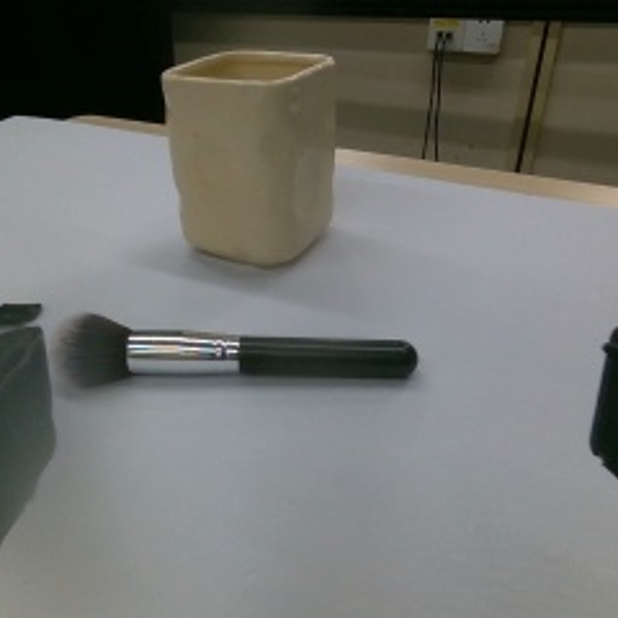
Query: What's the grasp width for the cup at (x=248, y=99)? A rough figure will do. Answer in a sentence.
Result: A grasp on the cup at (x=248, y=99) requires a jaw opening of about 4 in.
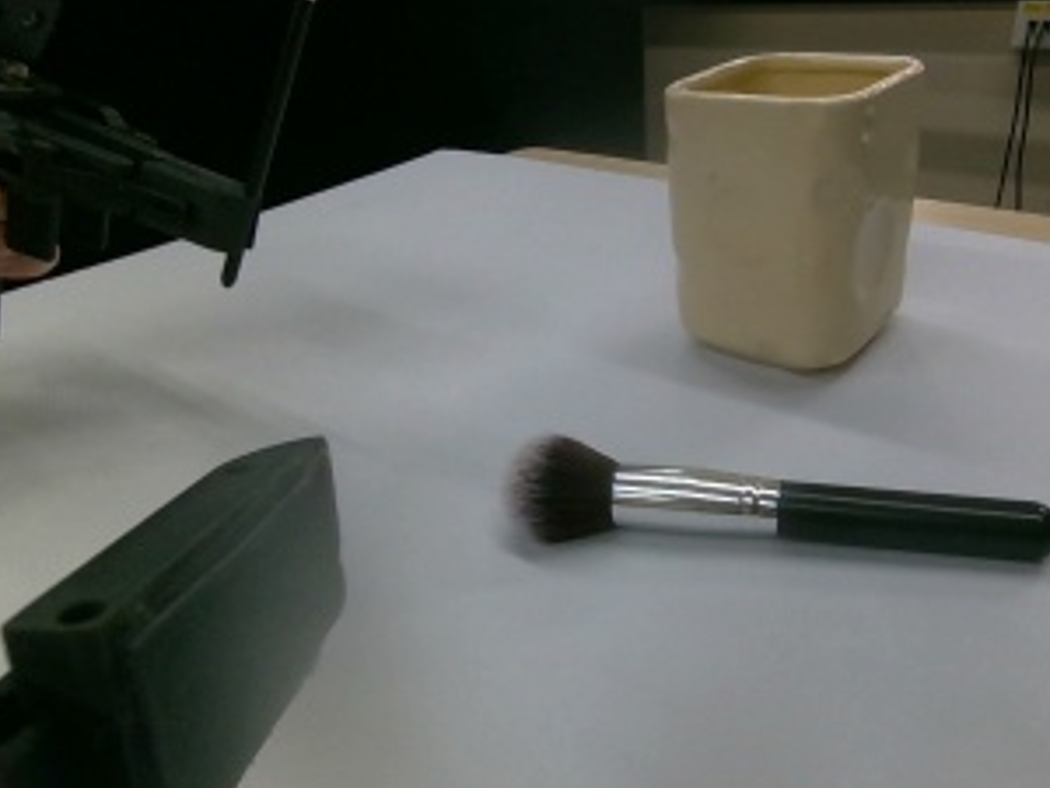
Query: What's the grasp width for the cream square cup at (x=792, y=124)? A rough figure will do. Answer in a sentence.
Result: A grasp on the cream square cup at (x=792, y=124) requires a jaw opening of about 4 in.
